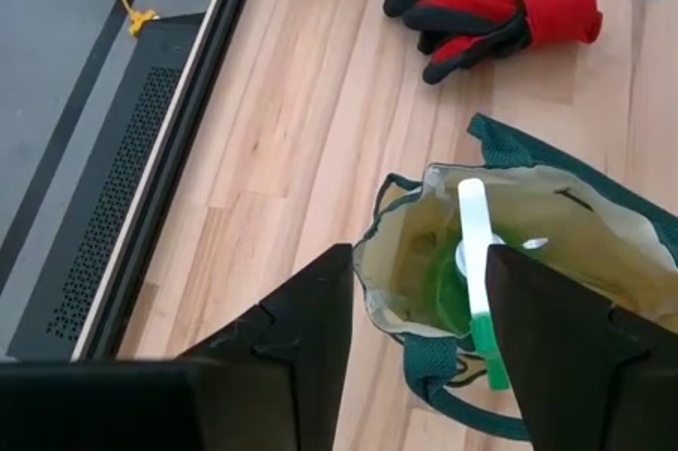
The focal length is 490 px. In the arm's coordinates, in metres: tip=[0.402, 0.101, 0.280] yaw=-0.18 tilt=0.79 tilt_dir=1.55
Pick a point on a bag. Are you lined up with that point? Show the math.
Bag: pixel (557, 203)
Spot straight below the gripper: (448, 338)
Error right in the image ≈ 0.060 m
Error up in the image ≈ 0.067 m
Image right, in the arm's axes = (cos(yaw), sin(yaw)) = (cos(-0.18), sin(-0.18)) = (0.984, -0.179)
Image up, in the arm's axes = (-sin(yaw), cos(yaw)) = (0.179, 0.984)
Move = error right × image right + error up × image up = 0.060 × (0.984, -0.179) + 0.067 × (0.179, 0.984) = (0.071, 0.055) m
Goal = tip + move = (0.402, 0.101) + (0.071, 0.055) = (0.473, 0.156) m
Length of the move = √(0.071² + 0.055²) = 0.090 m
Lined up (within 0.02 m)? 0.090 ≥ 0.02, so no
